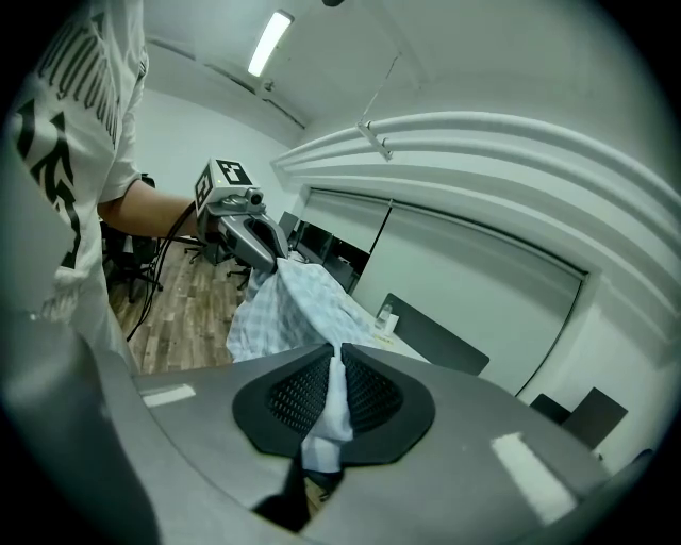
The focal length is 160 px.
which is nearer, the surface at (420, 295) or the surface at (333, 169)
Tell me briefly.
The surface at (420, 295).

please estimate depth for the surface at (254, 154)
Answer in a sentence.
It's about 8.6 ft away.

How far back from the lens is the surface at (227, 302)? Answer in a sentence.
It's roughly 5.6 ft from the lens.

depth check: the surface at (258, 134) beyond the surface at (389, 257)? True or false?
True

Camera-to-surface at (303, 135) range? Tell me briefly.
Estimated at 9.6 ft.

